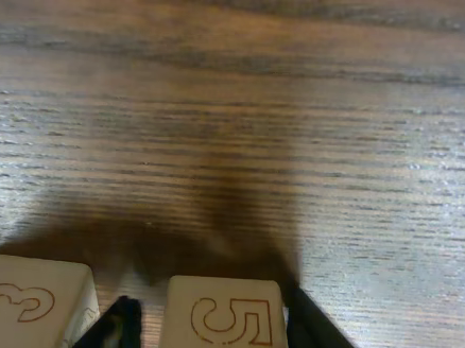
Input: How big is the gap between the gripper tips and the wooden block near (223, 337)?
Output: 2.1 centimeters
